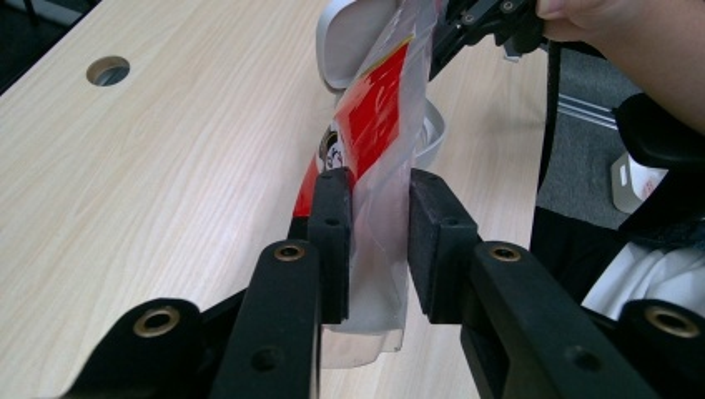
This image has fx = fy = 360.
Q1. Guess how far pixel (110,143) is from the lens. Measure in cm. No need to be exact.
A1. About 39 centimetres

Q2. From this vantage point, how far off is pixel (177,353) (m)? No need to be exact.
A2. About 0.05 metres

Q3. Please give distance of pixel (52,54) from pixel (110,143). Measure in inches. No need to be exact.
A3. About 7 inches

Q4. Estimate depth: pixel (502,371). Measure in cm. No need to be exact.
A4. About 7 centimetres

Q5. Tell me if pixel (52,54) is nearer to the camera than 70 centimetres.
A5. Yep

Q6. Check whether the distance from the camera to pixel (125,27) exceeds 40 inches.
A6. Nope

